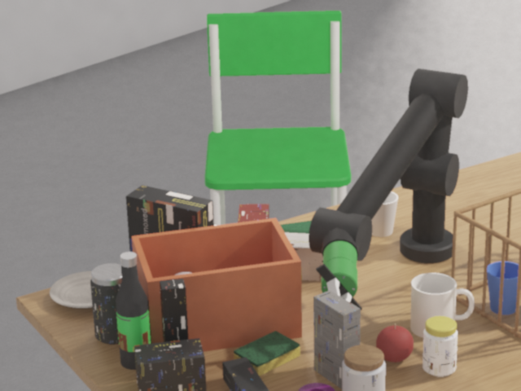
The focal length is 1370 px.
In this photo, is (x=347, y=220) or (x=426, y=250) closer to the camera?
(x=347, y=220)

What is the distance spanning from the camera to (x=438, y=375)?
8.402 feet

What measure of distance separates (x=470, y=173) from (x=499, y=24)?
3.556 m

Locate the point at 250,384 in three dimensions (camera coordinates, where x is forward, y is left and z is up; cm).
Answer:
(248.9, 1.9, -34.5)

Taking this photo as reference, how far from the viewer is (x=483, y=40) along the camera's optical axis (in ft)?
21.646

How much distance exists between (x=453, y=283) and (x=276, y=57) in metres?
1.758

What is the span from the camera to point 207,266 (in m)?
2.809

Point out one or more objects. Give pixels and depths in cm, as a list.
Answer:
- bottle [131, 311]: 256.1 cm
- cup [507, 287]: 273.2 cm

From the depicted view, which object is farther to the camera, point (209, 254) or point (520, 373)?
point (209, 254)

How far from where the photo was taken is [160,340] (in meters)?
2.635

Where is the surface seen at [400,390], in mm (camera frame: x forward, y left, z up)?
(2528, -260, -361)

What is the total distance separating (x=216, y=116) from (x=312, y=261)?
155.4cm

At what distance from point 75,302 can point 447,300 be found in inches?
30.50

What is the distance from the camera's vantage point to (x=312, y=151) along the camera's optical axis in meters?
4.250

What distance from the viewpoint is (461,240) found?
10.083 feet

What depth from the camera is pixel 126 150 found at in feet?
17.950

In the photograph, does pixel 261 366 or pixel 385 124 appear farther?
pixel 385 124

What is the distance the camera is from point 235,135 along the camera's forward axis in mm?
4380
